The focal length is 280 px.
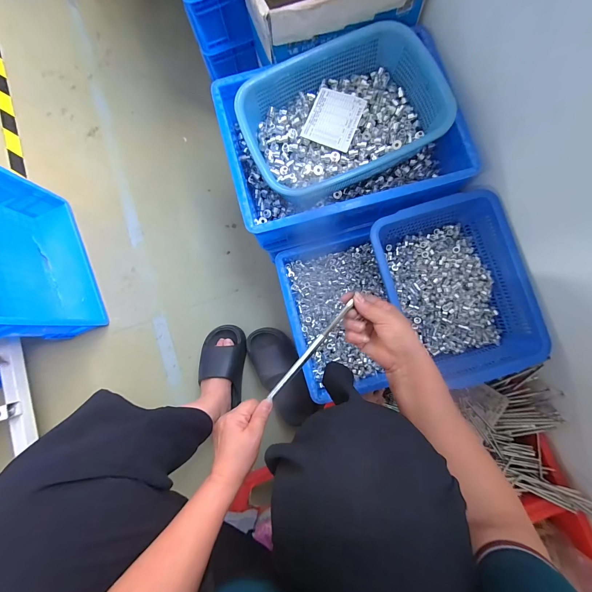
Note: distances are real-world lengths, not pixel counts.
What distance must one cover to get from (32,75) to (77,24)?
0.226 m

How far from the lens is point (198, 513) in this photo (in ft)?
1.104

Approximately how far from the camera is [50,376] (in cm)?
68.9

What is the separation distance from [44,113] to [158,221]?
531mm

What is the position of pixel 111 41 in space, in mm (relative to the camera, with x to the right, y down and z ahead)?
(-596, -822, 902)

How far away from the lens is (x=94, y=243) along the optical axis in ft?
2.640

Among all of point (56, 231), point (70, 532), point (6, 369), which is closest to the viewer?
point (70, 532)

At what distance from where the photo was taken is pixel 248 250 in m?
0.791

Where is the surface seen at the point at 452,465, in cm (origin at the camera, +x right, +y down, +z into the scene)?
(17.9, 19.4, 32.0)

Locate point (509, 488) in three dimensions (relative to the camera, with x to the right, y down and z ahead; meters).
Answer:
(0.241, 0.217, 0.315)

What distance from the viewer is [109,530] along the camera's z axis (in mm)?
315

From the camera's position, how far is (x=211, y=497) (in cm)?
34.8

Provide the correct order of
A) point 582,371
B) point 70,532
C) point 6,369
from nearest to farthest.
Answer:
1. point 70,532
2. point 582,371
3. point 6,369

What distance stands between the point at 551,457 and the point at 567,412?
0.113 meters

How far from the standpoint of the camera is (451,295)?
0.506 meters

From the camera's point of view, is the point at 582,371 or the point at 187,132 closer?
the point at 582,371

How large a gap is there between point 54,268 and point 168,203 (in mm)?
365

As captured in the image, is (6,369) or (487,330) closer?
(487,330)

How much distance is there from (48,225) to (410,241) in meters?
0.979

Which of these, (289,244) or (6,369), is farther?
(6,369)

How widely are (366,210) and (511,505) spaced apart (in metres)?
0.472

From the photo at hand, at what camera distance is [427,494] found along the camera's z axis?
208 mm

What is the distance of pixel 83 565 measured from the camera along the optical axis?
29.2 centimetres
